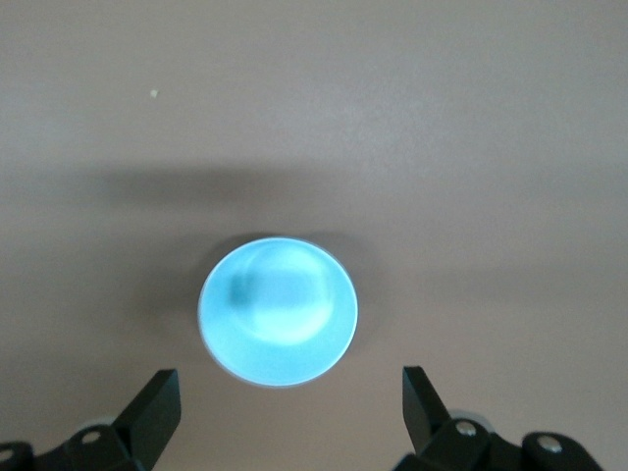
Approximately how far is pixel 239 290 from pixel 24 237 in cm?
18.0

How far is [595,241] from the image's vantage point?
1.089 feet

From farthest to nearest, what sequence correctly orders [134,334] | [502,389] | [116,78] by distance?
[502,389] → [134,334] → [116,78]

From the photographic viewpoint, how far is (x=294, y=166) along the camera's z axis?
0.306m

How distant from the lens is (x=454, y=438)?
100 millimetres

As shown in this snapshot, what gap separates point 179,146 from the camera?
29.8 centimetres

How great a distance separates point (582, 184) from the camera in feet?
1.052

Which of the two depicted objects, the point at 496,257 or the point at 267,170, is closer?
the point at 267,170

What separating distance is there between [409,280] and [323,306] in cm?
7.9

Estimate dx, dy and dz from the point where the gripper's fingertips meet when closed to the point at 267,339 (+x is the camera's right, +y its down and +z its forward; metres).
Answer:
(-0.032, 0.029, 0.167)

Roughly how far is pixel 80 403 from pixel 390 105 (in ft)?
1.222

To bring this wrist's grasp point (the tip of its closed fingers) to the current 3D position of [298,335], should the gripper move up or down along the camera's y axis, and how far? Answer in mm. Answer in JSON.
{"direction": "down", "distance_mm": 26}

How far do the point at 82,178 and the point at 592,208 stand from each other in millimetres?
426

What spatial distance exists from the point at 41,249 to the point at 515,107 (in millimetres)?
404

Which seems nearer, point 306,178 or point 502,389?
point 306,178

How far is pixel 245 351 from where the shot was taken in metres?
0.323

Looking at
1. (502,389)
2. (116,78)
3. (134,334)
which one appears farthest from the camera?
(502,389)

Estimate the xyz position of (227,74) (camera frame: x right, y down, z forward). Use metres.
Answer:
(-0.068, -0.125, 0.289)

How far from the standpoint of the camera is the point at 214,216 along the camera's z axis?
0.311 metres

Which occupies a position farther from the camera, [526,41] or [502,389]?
[502,389]

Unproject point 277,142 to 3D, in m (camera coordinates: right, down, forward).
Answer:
(-0.031, -0.075, 0.301)

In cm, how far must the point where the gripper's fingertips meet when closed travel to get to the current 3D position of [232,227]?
17.5

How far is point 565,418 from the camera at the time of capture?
36.8 cm

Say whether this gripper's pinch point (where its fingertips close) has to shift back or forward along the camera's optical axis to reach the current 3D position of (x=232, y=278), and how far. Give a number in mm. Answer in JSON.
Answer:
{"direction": "forward", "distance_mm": 155}

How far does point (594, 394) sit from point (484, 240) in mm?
198

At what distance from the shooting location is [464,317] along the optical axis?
1.118ft

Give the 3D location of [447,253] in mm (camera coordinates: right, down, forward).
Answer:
(113, 14, 327)
